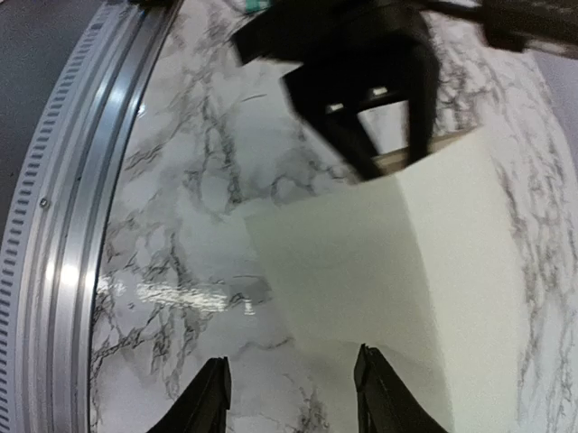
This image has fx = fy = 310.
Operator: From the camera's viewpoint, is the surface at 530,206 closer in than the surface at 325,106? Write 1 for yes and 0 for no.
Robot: 0
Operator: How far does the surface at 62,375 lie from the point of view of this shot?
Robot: 21.3 centimeters
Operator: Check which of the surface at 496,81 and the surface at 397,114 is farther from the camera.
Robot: the surface at 496,81
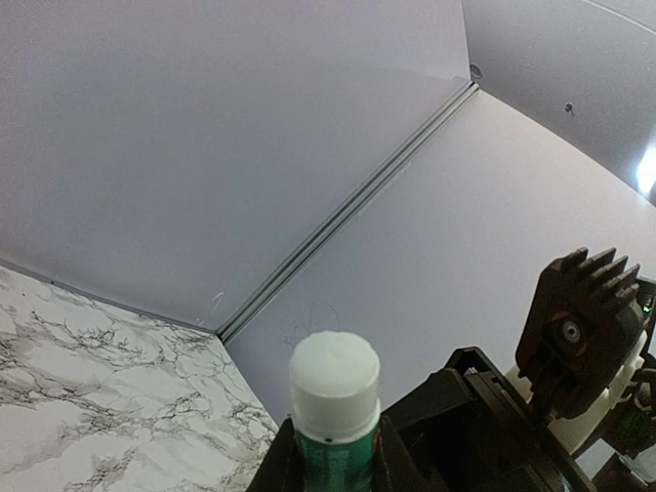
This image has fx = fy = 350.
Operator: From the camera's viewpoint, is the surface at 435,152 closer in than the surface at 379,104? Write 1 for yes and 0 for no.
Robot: 0
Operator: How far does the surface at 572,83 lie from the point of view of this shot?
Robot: 156.2 centimeters
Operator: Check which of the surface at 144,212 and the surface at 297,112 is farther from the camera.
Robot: the surface at 297,112
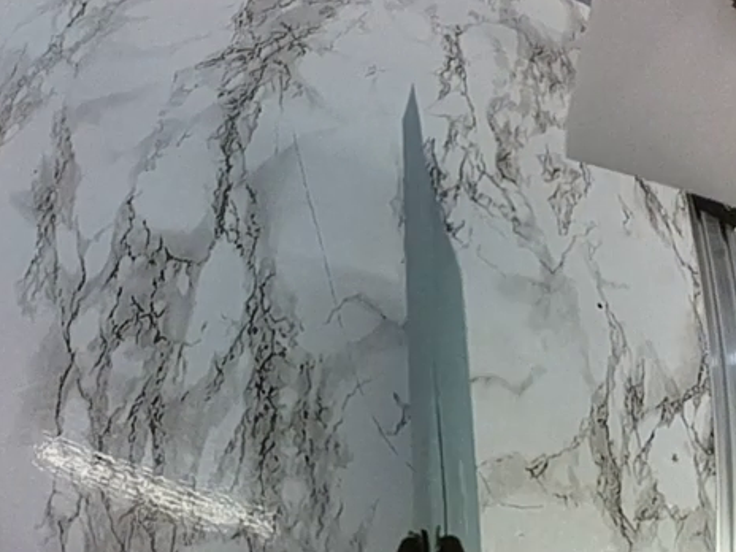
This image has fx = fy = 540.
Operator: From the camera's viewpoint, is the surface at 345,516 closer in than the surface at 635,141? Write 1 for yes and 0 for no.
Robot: 0
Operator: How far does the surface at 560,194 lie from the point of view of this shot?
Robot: 33.2 centimeters
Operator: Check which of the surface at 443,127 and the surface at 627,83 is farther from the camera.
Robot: the surface at 443,127
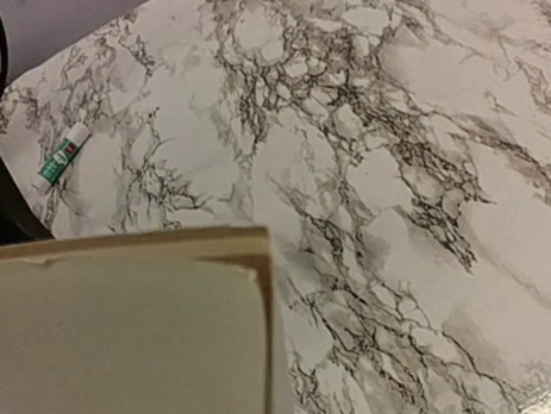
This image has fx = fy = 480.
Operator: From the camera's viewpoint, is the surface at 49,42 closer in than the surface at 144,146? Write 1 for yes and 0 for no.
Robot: 0
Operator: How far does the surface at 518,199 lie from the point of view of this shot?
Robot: 31.9 centimeters
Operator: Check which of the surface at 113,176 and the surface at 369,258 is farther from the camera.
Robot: the surface at 113,176
